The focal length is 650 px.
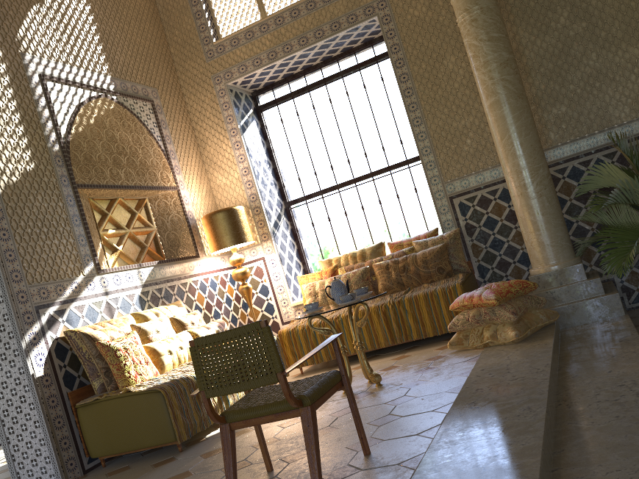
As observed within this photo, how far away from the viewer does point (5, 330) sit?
22.4 feet

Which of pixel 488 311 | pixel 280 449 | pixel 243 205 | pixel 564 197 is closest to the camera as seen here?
pixel 280 449

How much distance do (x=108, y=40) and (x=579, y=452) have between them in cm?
877

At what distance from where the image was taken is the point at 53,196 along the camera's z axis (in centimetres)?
787

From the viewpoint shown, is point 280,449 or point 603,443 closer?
point 603,443

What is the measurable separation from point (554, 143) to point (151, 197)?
6077 mm

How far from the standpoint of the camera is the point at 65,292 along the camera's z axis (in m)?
7.58

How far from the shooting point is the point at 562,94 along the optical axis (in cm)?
945

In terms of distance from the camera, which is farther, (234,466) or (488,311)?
(488,311)

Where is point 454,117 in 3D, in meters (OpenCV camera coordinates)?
(2.03, -1.83, 9.98)

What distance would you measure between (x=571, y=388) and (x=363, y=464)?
2.18 metres

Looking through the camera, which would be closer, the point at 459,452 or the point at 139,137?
the point at 459,452

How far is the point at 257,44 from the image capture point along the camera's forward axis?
11.1m

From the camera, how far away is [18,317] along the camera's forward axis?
6.84m

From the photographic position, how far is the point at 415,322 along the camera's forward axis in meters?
9.00

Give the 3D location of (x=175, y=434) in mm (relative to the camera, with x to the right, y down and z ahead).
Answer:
(-1489, 2017, 6606)

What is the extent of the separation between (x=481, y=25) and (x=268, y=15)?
402 centimetres

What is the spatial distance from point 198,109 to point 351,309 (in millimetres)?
5601

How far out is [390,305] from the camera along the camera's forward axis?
9.13 metres

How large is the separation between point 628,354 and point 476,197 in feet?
13.6

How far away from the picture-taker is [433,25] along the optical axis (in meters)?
10.0

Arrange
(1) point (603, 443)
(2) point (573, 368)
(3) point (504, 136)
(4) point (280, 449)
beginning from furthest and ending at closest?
(3) point (504, 136) > (2) point (573, 368) > (4) point (280, 449) > (1) point (603, 443)

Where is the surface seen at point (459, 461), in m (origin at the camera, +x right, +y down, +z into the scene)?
(0.89, 1.40, 4.08)
